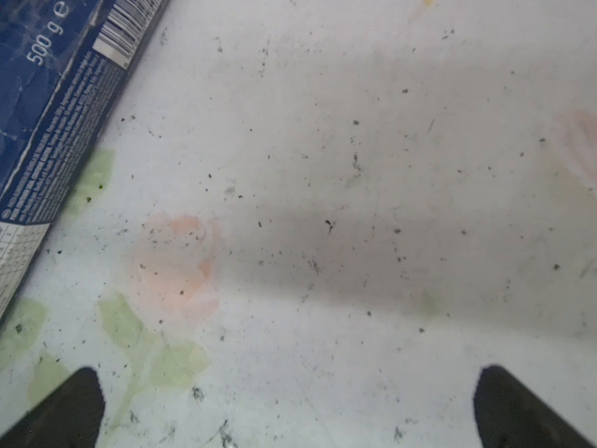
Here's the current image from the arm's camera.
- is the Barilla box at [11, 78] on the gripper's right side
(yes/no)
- no
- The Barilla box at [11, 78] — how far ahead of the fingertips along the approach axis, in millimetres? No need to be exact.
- 75 millimetres ahead.
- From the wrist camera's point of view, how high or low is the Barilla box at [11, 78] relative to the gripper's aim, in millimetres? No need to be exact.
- Offset is 53 millimetres up.
